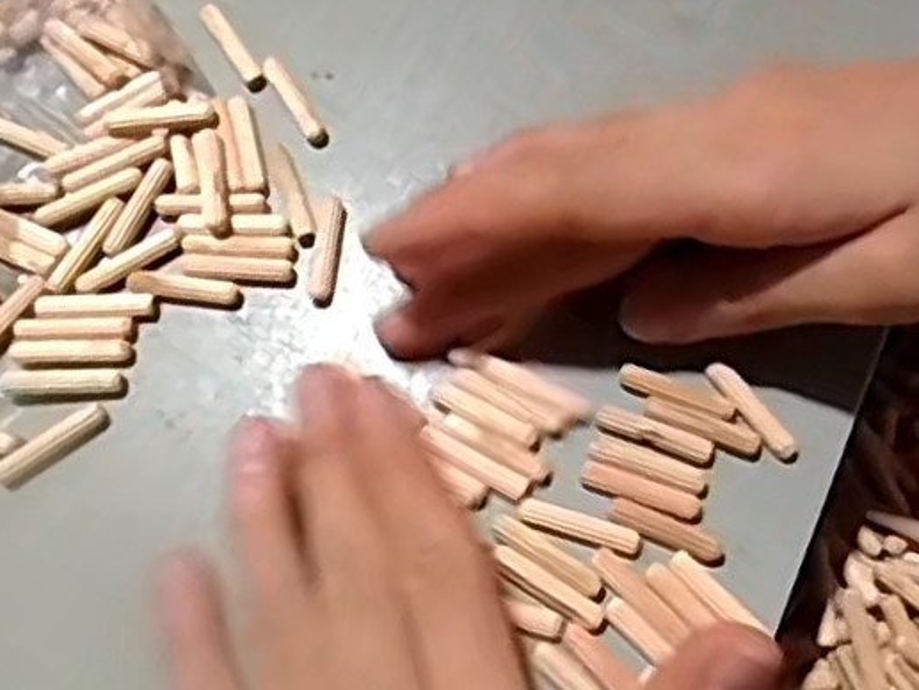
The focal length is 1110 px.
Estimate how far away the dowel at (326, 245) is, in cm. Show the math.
Edges: (335, 196), (317, 306)
Physical size ≈ 2.9 cm
Size in pixels = √((335 − 317)² + (306 − 196)²) = 111 px
Distance from the camera = focal length × physical size ÷ size in pixels = 1110 × 2.9 ÷ 111 = 29.0 cm
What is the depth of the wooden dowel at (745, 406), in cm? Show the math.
Edges: (711, 363), (794, 459)
Physical size ≈ 3.1 cm
Size in pixels = √((794 − 711)² + (459 − 363)²) = 127 px
Distance from the camera = focal length × physical size ÷ size in pixels = 1110 × 3.1 ÷ 127 = 27.1 cm
